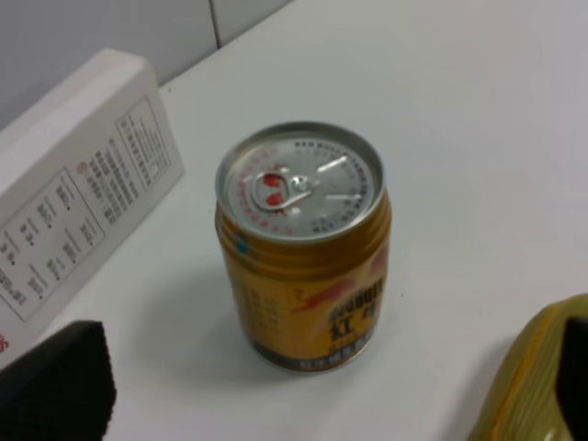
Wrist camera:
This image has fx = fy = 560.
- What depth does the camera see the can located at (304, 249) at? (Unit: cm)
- 22.6 cm
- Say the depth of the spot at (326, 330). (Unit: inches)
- 10.8 in
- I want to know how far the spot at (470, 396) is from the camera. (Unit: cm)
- 29.7 cm
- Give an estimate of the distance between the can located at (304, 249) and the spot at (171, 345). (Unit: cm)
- 14.1 cm
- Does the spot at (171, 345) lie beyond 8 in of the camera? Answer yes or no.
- yes
